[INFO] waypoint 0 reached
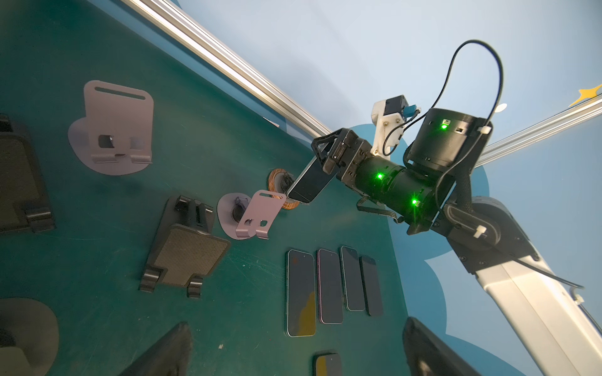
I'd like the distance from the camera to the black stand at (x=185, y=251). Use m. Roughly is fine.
around 0.24 metres

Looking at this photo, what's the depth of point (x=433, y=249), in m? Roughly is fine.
around 0.69 metres

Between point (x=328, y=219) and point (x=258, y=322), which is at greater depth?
point (x=328, y=219)

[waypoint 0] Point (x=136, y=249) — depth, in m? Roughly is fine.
around 0.27 metres

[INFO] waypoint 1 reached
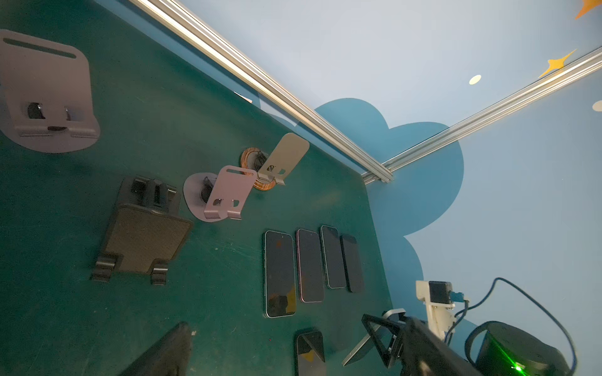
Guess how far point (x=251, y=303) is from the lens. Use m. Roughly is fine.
around 0.35 metres

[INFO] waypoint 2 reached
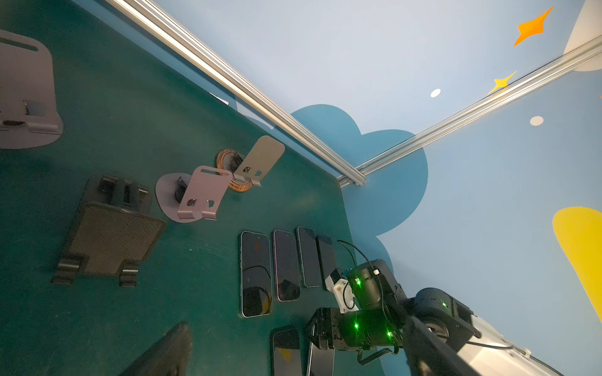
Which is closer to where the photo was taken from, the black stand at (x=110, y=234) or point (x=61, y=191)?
the black stand at (x=110, y=234)

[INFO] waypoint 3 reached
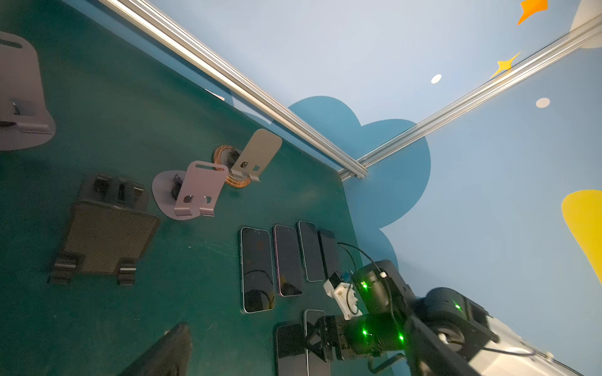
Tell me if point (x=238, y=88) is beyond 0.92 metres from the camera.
no

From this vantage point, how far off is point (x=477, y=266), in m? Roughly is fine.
around 0.58 metres

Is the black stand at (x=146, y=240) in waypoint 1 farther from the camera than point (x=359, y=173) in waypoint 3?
no

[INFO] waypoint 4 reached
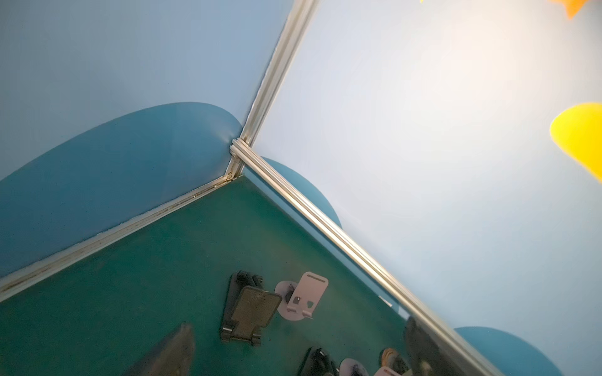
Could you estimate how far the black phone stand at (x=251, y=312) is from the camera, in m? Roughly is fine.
around 0.34 metres

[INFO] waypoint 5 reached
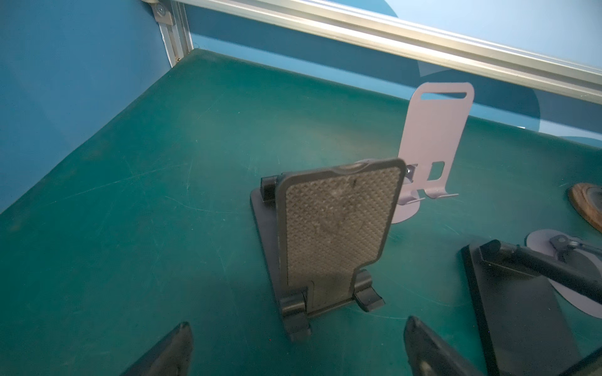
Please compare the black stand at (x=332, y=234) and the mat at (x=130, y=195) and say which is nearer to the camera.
the black stand

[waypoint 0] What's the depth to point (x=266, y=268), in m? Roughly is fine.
around 0.38 metres

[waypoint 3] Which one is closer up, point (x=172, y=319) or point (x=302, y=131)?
point (x=172, y=319)

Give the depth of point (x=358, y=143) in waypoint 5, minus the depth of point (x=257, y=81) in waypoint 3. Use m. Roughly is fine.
-0.21 metres

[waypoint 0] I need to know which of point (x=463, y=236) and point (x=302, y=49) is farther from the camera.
point (x=302, y=49)

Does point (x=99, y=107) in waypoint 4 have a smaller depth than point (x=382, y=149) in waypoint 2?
yes

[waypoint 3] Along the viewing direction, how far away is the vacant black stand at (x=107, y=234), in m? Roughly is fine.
around 0.20 metres

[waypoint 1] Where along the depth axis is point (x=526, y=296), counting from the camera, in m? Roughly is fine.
around 0.51 metres

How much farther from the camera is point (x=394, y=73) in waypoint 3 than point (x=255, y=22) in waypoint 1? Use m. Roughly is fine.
0.16 metres

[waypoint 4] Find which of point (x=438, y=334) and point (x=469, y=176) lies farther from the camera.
point (x=438, y=334)

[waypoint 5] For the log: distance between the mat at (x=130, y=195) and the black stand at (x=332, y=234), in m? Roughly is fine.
around 0.19 metres

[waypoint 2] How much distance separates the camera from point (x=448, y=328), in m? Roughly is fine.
around 0.28 metres

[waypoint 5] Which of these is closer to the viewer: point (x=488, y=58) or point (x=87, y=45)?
point (x=87, y=45)

